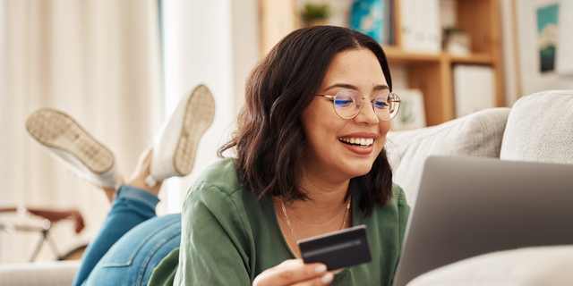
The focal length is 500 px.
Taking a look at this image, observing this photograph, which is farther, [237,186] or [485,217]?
[237,186]

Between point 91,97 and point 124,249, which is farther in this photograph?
point 91,97

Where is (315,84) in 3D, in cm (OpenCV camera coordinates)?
(6, -11, 95)

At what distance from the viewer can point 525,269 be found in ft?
1.16

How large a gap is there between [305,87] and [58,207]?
6.08 feet

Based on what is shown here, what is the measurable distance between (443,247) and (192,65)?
198 cm

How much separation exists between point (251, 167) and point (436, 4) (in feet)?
6.30

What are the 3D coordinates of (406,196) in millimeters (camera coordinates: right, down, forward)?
(301, 133, 1251)

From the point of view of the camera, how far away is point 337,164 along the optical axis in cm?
95

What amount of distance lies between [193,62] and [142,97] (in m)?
0.40

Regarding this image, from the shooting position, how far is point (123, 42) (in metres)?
2.57

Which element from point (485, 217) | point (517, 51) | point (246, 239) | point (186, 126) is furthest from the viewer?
point (517, 51)

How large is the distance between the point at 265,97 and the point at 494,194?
0.56 metres

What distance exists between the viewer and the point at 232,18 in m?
2.39

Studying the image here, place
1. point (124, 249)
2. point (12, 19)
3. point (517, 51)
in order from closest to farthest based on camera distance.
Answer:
1. point (124, 249)
2. point (12, 19)
3. point (517, 51)

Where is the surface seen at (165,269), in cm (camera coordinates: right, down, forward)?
(-27, 29, 113)

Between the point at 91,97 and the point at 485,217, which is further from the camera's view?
the point at 91,97

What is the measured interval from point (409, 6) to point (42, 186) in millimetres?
1979

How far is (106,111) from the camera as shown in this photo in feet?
8.21

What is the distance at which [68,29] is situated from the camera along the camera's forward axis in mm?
2455

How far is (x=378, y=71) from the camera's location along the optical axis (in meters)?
1.00

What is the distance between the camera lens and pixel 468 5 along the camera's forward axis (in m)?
2.87

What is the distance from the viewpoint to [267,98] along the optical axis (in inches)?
39.9
